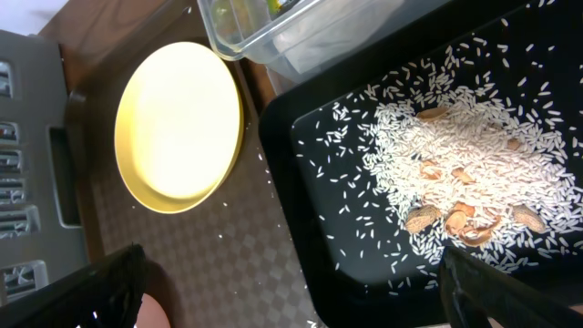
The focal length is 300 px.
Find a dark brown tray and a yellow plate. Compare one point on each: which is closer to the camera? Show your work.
Dark brown tray: pixel (228, 279), depth ≈ 29.6 cm
Yellow plate: pixel (178, 121), depth ≈ 33.1 cm
Depths: 29.6 < 33.1
Answer: dark brown tray
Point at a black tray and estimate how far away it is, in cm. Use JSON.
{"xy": [355, 303], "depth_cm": 23.7}
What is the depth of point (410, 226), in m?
0.222
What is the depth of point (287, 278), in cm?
26.7
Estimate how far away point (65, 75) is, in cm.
45.8
